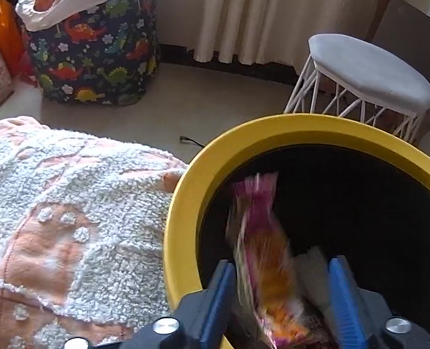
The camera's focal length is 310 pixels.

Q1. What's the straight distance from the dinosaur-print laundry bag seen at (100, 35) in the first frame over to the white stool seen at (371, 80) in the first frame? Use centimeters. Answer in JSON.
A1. {"answer_cm": 80.1}

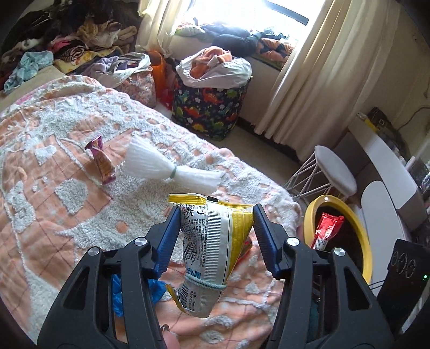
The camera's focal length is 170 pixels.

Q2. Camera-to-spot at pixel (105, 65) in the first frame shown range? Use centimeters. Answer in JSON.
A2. {"answer_cm": 95.5}

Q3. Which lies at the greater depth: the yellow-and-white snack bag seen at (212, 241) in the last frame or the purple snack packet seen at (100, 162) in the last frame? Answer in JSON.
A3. {"answer": "purple snack packet"}

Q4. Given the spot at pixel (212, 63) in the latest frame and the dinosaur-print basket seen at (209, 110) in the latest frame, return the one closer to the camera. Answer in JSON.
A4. {"answer": "spot at pixel (212, 63) in the latest frame"}

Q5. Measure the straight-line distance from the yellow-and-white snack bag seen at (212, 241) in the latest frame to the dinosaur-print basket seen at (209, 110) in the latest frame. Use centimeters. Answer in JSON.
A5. {"answer_cm": 103.4}

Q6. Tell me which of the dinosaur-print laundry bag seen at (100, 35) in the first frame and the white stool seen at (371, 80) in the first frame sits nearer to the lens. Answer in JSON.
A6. {"answer": "white stool"}

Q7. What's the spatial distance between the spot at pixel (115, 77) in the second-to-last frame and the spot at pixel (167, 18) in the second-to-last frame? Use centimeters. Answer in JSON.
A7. {"answer_cm": 39.0}

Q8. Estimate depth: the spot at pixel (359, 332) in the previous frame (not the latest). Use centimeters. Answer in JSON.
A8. {"answer_cm": 6.6}

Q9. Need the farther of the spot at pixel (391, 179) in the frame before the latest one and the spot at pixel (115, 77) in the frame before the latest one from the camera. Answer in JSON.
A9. {"answer": "spot at pixel (115, 77) in the frame before the latest one"}

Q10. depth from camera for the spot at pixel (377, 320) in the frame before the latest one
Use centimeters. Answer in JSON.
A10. {"answer_cm": 7.2}

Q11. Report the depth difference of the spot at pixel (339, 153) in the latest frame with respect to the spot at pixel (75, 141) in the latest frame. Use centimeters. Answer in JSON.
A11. {"answer_cm": 92.1}

